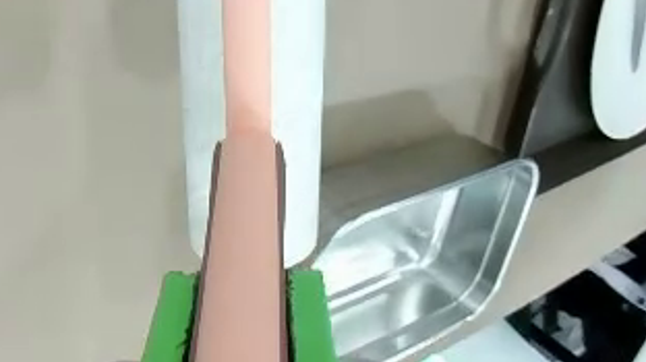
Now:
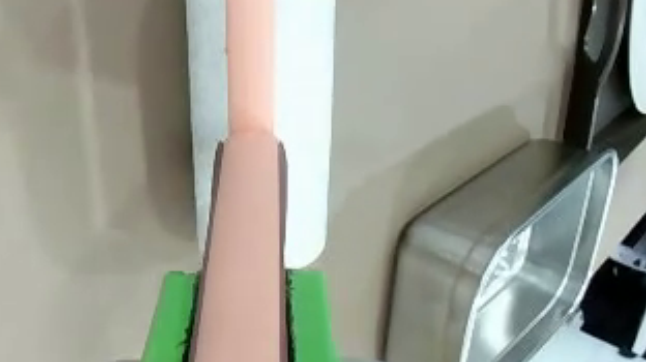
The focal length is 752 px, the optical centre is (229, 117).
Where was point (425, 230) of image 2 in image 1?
hidden
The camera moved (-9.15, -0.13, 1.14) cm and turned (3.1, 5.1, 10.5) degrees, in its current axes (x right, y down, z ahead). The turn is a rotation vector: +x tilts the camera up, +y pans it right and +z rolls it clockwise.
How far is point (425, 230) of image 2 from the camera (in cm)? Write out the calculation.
Same point in image 1: hidden, so can't triangulate
Depth ≈ 36.7 cm
